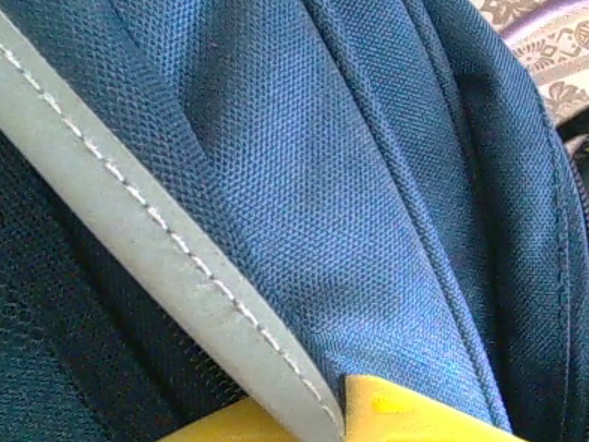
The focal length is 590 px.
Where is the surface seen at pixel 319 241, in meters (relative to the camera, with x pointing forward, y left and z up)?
(0.090, -0.004, -0.003)

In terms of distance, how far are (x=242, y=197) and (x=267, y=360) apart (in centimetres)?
2.6

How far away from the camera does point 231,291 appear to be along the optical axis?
6.6 cm

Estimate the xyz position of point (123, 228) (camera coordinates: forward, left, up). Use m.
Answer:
(0.064, 0.018, -0.001)

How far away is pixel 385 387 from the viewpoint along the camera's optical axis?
8.5 centimetres

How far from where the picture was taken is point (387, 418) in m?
0.074

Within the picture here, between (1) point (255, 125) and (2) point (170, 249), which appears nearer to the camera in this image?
(2) point (170, 249)

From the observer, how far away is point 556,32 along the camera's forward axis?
1.921 feet

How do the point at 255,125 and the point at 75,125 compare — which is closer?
the point at 75,125

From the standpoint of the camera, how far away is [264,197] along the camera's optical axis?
0.284ft

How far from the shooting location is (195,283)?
0.215ft

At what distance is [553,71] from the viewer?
61.0 cm

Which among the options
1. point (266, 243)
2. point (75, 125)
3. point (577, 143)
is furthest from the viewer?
point (577, 143)

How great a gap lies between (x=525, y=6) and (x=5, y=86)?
24.70 inches

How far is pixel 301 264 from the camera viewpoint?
3.43 inches

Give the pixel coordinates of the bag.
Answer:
[339,84]

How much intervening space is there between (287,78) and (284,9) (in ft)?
0.044

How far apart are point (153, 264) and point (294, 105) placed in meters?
0.039
